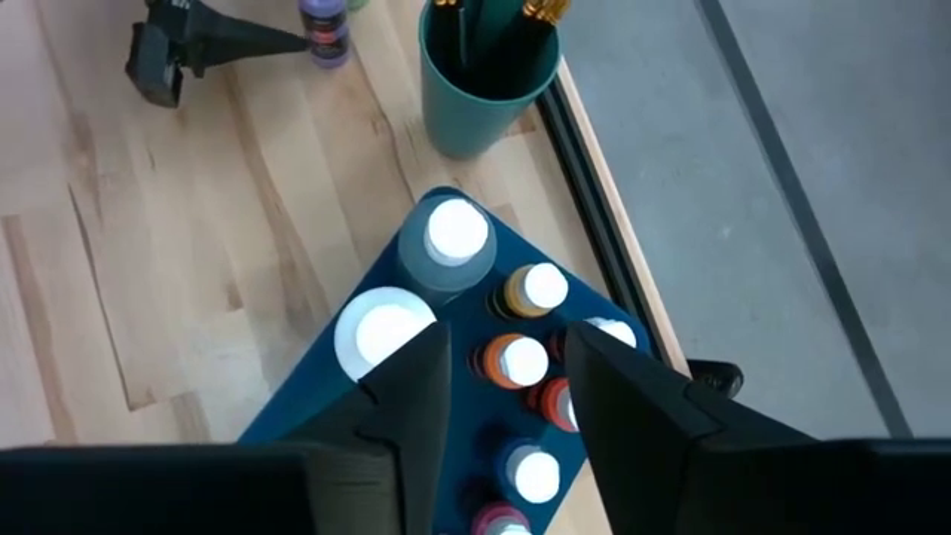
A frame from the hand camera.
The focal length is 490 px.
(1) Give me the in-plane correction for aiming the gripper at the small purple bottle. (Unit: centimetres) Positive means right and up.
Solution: (-11.3, 9.2)
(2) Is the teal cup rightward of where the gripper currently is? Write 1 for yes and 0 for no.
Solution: 0
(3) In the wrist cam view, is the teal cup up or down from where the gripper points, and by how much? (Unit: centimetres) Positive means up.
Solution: 3.4
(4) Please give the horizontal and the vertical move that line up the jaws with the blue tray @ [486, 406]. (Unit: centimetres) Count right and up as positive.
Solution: (-0.1, -17.3)
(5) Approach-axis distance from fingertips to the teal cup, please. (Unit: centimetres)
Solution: 22.6
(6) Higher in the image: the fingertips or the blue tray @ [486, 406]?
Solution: the fingertips
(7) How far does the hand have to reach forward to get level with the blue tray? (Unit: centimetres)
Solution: 21.2
